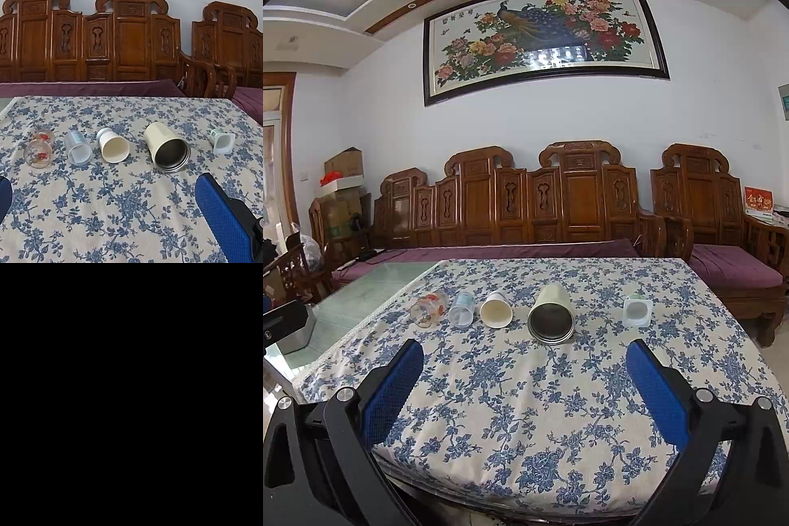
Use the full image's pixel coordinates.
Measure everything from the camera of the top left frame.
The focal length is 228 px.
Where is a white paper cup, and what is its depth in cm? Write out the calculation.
Pixel: (113, 145)
Edge pixels: (100, 149), (127, 140)
Size in the image = √((127 − 100)² + (149 − 140)²) = 28 px
True size ≈ 6.8 cm
Distance = focal length × true size ÷ size in the image = 228 × 6.8 ÷ 28 = 55.4 cm
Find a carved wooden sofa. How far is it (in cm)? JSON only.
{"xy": [67, 53], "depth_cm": 156.6}
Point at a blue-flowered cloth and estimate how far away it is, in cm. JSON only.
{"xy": [123, 213], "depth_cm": 40.1}
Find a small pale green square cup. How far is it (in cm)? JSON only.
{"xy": [222, 141], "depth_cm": 57.4}
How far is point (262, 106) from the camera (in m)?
1.144
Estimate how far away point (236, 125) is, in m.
0.739
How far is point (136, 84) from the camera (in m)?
1.473
